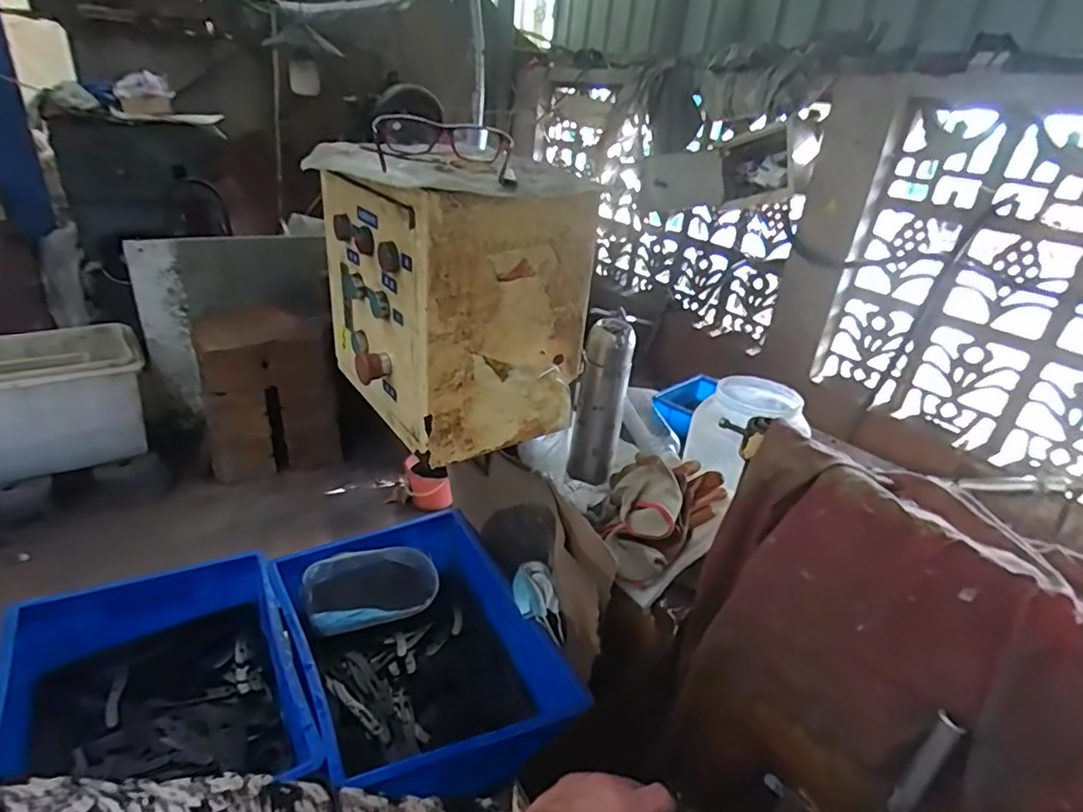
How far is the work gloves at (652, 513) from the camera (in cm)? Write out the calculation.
Opposite edges: (715, 471), (619, 580)
True size ≈ 18.8 cm
Size in pixels = √((715 − 619)² + (580 − 471)²) = 145 px
Focal length ≈ 590 px
Distance from the camera = focal length × true size / size in pixels = 590 × 18.8 / 145 = 76.5 cm
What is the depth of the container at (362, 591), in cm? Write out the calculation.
Opposite edges: (303, 603), (437, 571)
True size ≈ 21.3 cm
Size in pixels = √((437 − 303)² + (603 − 571)²) = 138 px
Distance from the camera = focal length × true size / size in pixels = 590 × 21.3 / 138 = 91.1 cm
